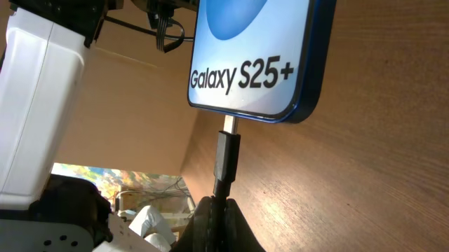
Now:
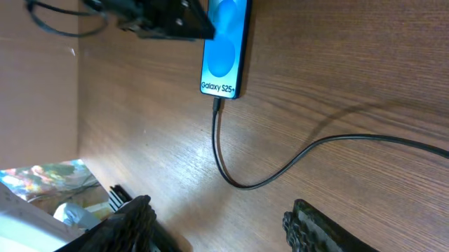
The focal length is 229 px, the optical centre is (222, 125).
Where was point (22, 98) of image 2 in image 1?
[156, 115]
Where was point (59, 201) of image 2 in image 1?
[142, 200]
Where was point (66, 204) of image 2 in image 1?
[149, 207]
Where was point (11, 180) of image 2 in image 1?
[116, 170]
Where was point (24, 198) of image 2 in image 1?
[120, 188]
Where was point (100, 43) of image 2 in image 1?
hidden
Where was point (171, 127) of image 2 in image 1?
[302, 185]
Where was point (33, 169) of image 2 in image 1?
hidden
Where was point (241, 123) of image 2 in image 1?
[420, 220]
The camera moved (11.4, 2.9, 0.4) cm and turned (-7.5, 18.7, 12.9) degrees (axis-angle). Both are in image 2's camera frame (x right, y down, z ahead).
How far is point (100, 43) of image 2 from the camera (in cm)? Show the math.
Same point in image 1: hidden, so can't triangulate
Depth by eye ≈ 63.1 cm
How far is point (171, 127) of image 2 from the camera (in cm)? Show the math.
Same point in image 1: (302, 185)
Lens distortion: small
Corrected for the turn = (302, 185) rotated by (7.5, -18.7, -12.9) degrees = (231, 142)
Disparity in x = 231 − 171 = 60 px
Pixels from centre = 231 − 222 = 9 px
Depth = (focal length × move right − pixels from centre × move ahead) ÷ disparity = (229 × 11.4 − 9 × 0.4) ÷ 60 = (2610.6 − 3.6) ÷ 60 = 2607 ÷ 60 = 43.5 cm
